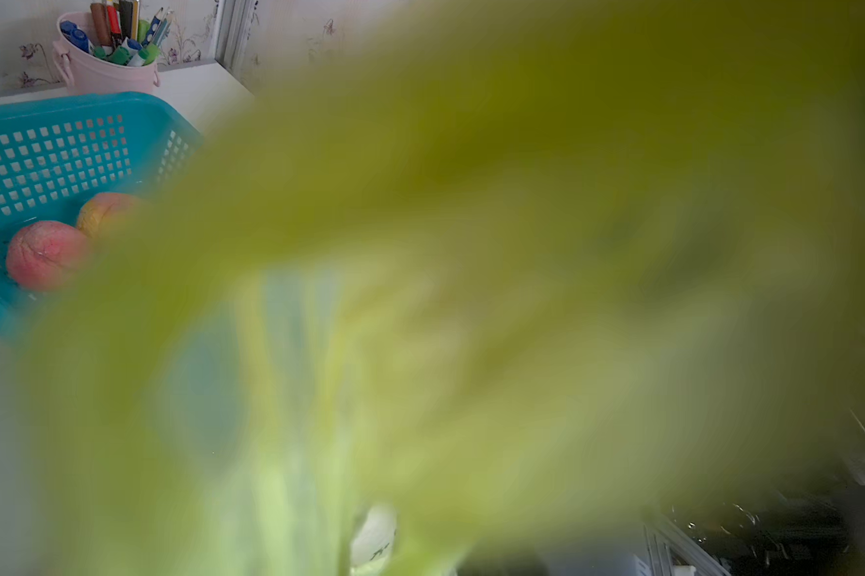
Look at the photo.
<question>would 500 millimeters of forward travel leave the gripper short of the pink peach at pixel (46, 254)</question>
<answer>nope</answer>
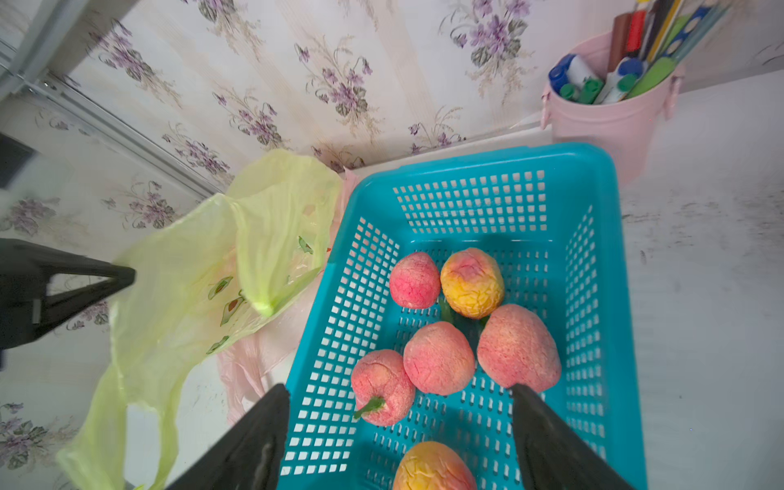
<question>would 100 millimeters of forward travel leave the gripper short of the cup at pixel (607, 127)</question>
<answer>yep</answer>
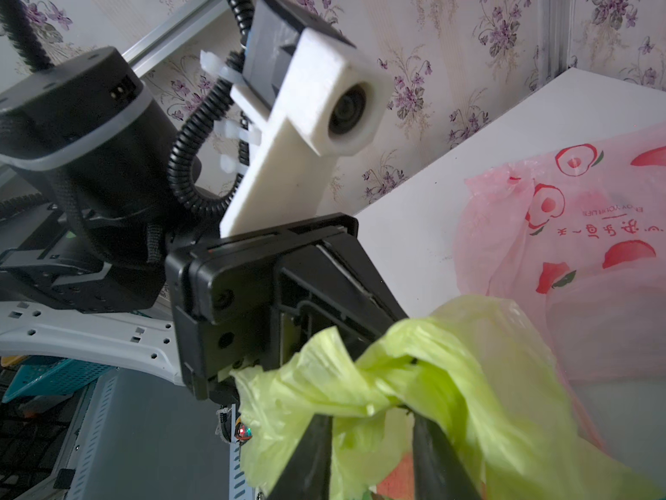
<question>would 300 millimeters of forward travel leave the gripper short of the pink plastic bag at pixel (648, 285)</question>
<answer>nope</answer>
